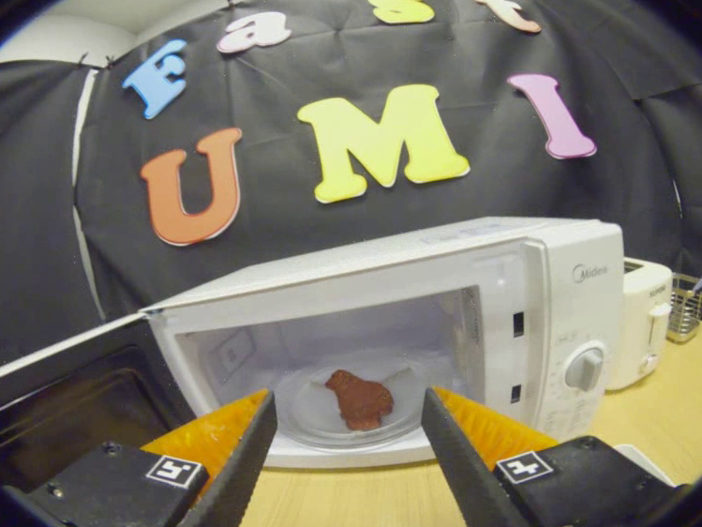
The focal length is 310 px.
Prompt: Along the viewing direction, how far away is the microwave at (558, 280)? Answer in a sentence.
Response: The estimated depth of the microwave at (558, 280) from the camera is 0.177 m.

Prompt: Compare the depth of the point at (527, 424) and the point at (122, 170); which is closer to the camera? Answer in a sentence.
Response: Of the point at (527, 424) and the point at (122, 170), the lower depth value goes to the point at (527, 424).

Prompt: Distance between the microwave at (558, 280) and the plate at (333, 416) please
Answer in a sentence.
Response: The actual distance between the microwave at (558, 280) and the plate at (333, 416) is close to 0.303 m.

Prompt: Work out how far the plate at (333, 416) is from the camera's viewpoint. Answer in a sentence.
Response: The camera's distance to the plate at (333, 416) comes out to 0.326 m.

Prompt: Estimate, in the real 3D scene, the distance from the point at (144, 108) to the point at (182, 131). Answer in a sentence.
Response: From the point at (144, 108) to the point at (182, 131) it is 0.227 m.

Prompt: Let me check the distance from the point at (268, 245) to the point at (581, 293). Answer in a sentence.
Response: The distance of the point at (268, 245) from the point at (581, 293) is about 0.615 m.

